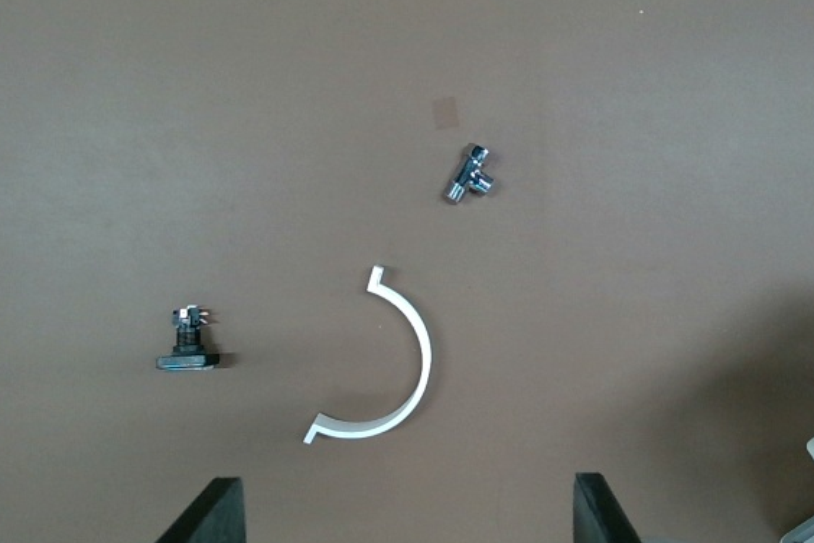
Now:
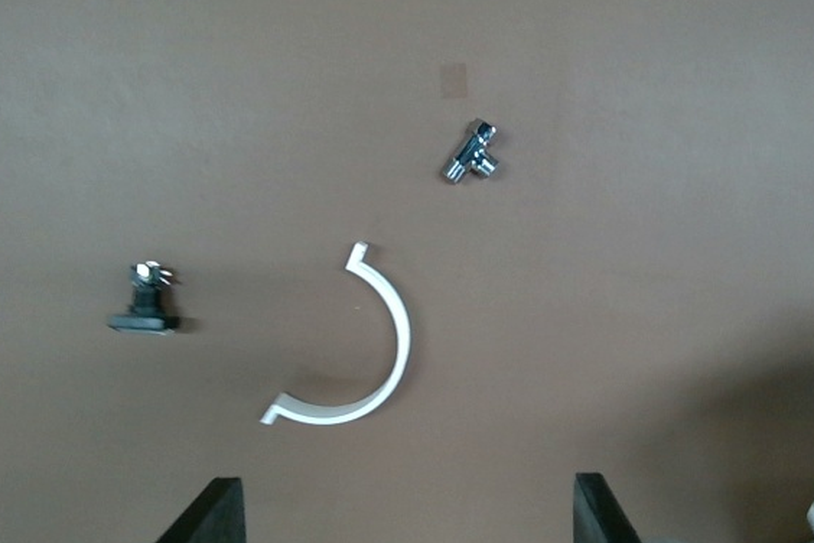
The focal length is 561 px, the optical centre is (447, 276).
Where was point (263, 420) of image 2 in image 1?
[304, 441]
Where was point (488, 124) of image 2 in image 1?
[481, 147]
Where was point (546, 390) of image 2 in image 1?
[562, 383]
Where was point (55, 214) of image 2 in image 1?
[101, 271]
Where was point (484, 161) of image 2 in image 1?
[480, 180]
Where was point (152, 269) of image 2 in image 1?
[191, 311]
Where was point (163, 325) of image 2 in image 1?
[206, 362]
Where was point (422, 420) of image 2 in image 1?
[450, 425]
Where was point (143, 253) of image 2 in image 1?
[182, 297]
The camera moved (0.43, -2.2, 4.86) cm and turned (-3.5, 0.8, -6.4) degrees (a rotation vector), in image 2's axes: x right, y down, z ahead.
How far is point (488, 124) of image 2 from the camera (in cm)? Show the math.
Same point in image 1: (481, 147)
Lens distortion: small
With the camera's turn undone = (481, 147) rotated by (3.5, -0.8, 6.4) degrees = (490, 115)
Parallax in y = 115 - 124 = -9 px, too small to triangulate
Estimated depth ~ 48.9 cm
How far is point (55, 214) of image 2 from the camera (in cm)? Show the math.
Same point in image 1: (101, 271)
Lens distortion: small
With the camera's turn undone = (101, 271) rotated by (3.5, -0.8, 6.4) degrees = (93, 197)
Parallax in x = 93 - 55 = 38 px
Pixels from centre = 93 - 447 = -354 px
Depth = (focal length * move right - pixels from centre * move ahead) / parallax = (561 * 0.43 - (-354) * 4.86) / 38 = (241.23 - (-1720.44)) / 38 = 1961.67 / 38 = 51.6 cm
